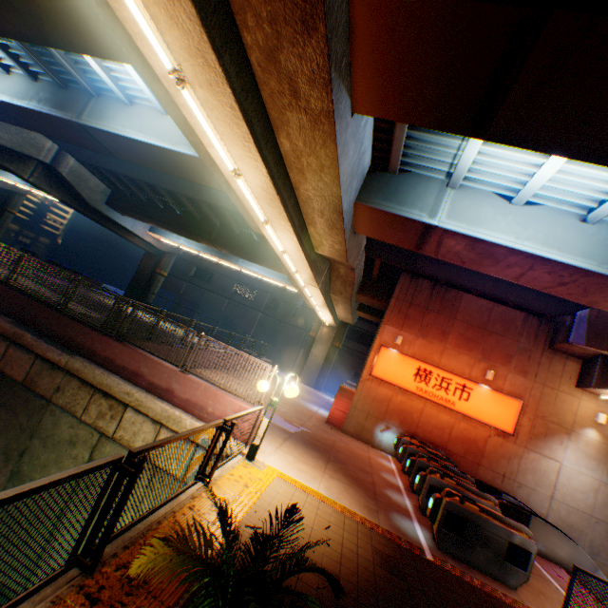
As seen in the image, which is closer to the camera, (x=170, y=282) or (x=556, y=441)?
(x=556, y=441)

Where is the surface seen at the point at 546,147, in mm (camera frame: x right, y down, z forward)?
(4133, -2661, 5176)

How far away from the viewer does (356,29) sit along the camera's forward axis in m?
4.63

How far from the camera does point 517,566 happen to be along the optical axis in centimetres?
664

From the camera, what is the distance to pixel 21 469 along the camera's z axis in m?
8.74

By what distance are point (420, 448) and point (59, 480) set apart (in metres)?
12.6

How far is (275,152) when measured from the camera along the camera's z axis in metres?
6.77

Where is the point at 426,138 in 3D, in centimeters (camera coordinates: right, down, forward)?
(323, -438, 804)

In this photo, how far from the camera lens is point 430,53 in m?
4.52

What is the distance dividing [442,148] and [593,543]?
16.9 meters

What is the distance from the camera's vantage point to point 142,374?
8930mm

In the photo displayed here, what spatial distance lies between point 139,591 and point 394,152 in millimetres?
9850

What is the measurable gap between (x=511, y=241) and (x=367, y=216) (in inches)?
161

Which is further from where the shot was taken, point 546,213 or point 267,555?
point 546,213

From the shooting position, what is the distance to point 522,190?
7887mm

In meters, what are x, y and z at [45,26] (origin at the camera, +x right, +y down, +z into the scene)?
(-6.34, -6.81, 7.45)

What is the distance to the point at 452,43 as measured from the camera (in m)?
4.28

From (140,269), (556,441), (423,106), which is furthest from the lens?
(140,269)

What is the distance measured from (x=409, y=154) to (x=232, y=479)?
943 cm

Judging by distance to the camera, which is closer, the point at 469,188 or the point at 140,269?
the point at 469,188

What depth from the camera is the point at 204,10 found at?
3.85m

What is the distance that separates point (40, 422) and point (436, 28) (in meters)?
13.0

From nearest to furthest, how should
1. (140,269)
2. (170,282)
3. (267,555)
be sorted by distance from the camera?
1. (267,555)
2. (140,269)
3. (170,282)
